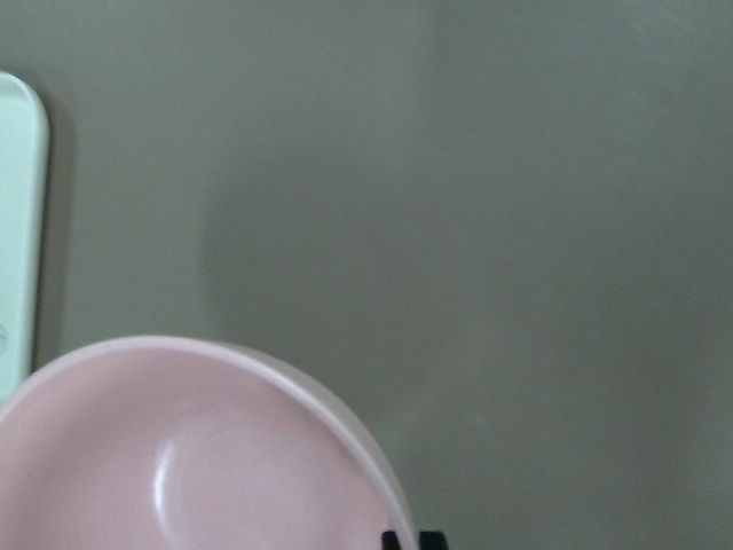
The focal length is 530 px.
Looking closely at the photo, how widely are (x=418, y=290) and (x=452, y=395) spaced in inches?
2.12

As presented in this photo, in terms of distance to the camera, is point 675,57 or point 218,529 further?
point 675,57

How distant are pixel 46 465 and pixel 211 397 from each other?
0.061 meters

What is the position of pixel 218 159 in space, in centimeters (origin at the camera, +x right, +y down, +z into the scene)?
(-8.4, -6.4, 29.8)

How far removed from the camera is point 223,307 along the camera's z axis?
300mm

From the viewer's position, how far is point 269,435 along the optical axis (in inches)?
7.64

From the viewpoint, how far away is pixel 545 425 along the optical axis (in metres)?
0.244

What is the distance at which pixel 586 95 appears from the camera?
0.773 feet

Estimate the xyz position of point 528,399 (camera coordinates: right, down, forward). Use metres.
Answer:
(0.075, 0.059, 0.246)

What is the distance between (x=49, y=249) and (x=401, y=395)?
9.69 inches

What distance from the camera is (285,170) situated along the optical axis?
0.285 metres

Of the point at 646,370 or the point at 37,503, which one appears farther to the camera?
the point at 646,370

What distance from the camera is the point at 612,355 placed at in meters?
0.234

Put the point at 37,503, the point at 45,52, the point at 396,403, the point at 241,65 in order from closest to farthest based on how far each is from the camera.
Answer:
the point at 37,503, the point at 396,403, the point at 241,65, the point at 45,52

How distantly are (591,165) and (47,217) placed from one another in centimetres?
32.4

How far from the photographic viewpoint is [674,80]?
224mm

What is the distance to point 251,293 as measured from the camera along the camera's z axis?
29.4 centimetres

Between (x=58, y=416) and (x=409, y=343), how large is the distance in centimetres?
15.2

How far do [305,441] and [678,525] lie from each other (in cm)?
16.7

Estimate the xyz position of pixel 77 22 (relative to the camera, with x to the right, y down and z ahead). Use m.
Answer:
(-0.181, -0.157, 0.329)

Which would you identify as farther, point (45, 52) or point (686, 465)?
point (45, 52)

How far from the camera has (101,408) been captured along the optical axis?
18.5 cm

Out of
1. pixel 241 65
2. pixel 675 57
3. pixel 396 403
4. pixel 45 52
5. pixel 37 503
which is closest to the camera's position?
pixel 37 503
